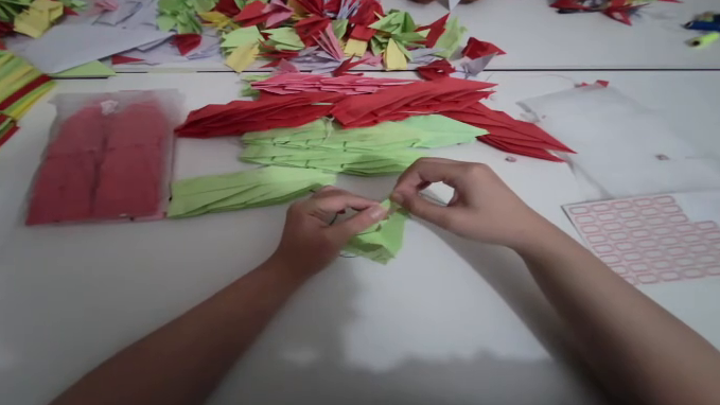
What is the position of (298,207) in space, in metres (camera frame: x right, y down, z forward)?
(-0.054, 0.005, 0.298)

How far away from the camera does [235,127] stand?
39.3 cm

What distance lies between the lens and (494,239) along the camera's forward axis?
262mm

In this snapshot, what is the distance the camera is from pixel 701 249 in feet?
1.346

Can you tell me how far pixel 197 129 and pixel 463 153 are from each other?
1.141ft

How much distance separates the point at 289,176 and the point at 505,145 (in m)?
0.283

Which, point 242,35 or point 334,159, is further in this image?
point 242,35

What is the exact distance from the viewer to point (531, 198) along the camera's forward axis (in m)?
0.425

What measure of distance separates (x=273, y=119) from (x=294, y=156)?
6.3cm

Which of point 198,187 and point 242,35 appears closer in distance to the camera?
point 198,187

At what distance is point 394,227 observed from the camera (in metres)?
0.322

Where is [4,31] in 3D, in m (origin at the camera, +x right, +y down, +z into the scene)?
(-0.565, -0.357, 0.451)

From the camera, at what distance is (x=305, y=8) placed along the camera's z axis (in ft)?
1.552

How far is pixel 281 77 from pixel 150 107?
0.587ft

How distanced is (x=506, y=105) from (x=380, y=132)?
9.48 inches

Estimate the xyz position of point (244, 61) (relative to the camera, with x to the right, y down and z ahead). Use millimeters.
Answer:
(-175, -284, 463)

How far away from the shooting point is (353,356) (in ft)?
1.064

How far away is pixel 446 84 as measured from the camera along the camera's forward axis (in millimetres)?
418

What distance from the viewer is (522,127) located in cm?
44.0

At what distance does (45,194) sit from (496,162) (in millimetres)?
533
